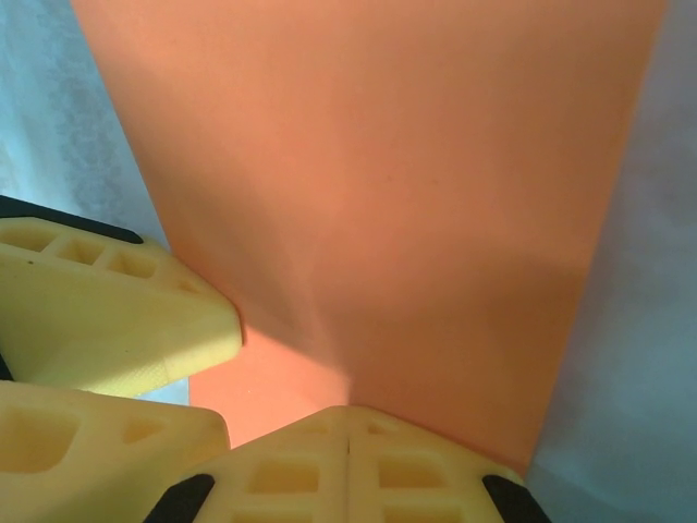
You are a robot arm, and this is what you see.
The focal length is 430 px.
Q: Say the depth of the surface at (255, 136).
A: It's 3.4 inches away.
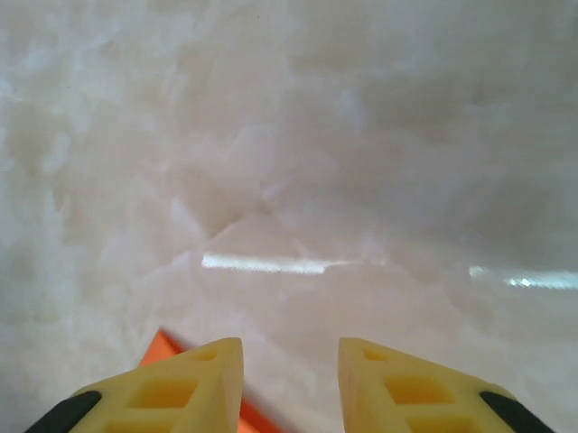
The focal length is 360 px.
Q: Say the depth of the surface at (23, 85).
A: It's 7.5 inches away.
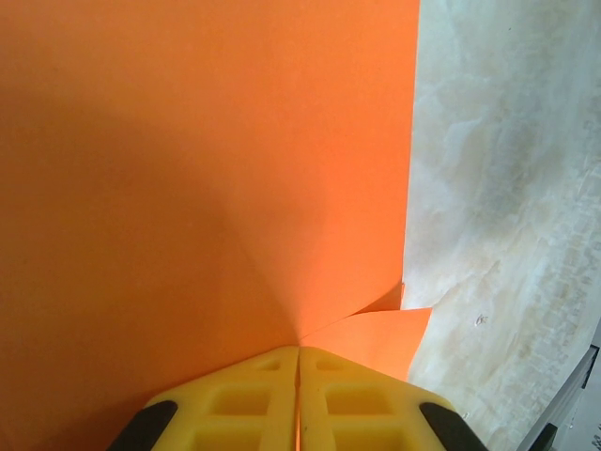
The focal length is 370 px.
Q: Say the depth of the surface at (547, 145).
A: It's 6.6 inches away.
